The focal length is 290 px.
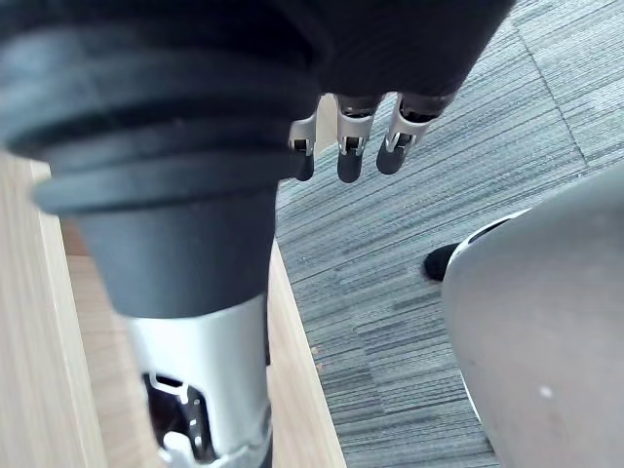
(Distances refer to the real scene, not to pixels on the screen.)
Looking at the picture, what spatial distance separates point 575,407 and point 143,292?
0.16m

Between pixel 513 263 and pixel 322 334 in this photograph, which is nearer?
pixel 513 263

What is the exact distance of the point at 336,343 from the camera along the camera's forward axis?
64.7 cm

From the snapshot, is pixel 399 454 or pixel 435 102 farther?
pixel 399 454

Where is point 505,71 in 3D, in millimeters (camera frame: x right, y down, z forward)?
(380, -328, 545)

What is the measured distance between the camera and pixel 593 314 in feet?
0.34

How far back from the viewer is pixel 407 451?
1.864 ft

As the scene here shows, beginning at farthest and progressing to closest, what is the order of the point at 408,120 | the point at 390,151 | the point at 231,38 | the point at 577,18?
1. the point at 577,18
2. the point at 390,151
3. the point at 408,120
4. the point at 231,38

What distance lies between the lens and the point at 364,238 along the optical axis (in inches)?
25.14

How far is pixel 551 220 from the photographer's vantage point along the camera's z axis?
0.12 m

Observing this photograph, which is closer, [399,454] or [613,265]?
[613,265]

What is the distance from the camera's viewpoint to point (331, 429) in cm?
62.0

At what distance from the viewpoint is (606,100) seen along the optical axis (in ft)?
1.57

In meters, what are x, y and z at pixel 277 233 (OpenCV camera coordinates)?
(-0.066, -0.032, 0.734)

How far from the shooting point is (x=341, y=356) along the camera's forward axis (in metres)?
0.64

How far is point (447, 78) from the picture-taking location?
0.279 ft

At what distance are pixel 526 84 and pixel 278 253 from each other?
0.60 metres

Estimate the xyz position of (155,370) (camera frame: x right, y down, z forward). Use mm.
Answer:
(-27, 22, 53)

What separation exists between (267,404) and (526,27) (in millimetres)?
771

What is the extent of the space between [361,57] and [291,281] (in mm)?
653

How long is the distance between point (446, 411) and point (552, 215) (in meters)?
0.56

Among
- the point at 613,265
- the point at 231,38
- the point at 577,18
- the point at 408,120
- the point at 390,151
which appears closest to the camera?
the point at 231,38

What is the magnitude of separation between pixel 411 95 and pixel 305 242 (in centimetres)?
59.8
